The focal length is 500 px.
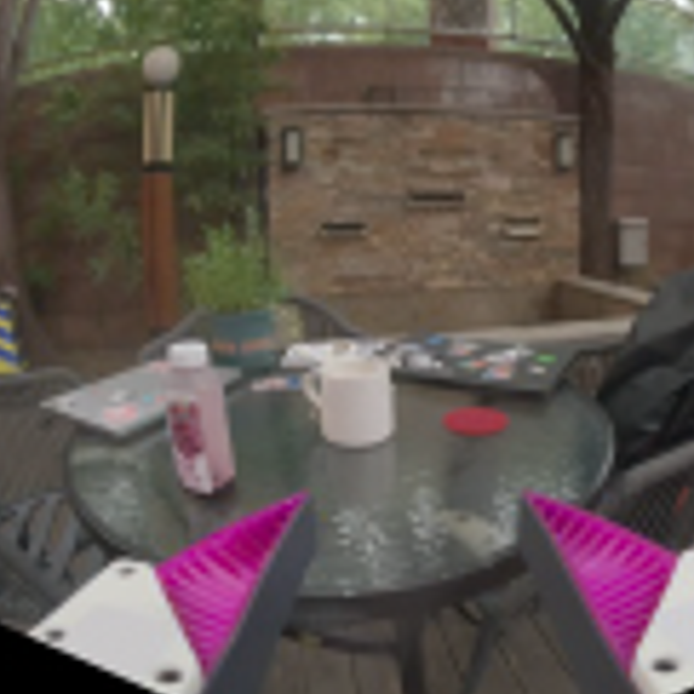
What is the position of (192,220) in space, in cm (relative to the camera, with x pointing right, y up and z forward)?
(-107.6, 82.8, 322.9)

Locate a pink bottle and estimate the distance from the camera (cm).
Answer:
(203, 421), 49.1 cm

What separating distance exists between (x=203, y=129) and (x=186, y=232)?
0.702m

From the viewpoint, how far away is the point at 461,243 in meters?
3.794

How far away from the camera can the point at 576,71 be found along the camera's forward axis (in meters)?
3.533

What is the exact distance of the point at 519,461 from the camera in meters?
0.555

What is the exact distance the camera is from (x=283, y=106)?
3.460 meters

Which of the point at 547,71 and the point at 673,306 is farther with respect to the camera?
the point at 547,71

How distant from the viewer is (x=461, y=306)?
390.9 cm

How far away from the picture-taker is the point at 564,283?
3817 mm

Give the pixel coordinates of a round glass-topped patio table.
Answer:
(398, 513)

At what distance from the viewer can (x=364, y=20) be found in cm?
330.5

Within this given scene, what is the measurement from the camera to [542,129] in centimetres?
361.4

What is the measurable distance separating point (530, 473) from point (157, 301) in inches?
108.71

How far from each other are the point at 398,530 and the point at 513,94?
159.42 inches

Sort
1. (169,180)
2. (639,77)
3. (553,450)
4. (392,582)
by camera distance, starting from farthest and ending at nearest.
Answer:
(639,77)
(169,180)
(553,450)
(392,582)

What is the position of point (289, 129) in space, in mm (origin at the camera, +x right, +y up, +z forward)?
(-467, 1593, 3460)

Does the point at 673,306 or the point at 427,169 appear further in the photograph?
the point at 427,169

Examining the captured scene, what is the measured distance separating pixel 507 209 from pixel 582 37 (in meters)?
1.713

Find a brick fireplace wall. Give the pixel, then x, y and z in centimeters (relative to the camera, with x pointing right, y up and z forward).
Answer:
(421, 180), at (54.9, 126.7, 365.0)

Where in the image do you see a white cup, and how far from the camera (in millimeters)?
(352, 398), 620 millimeters
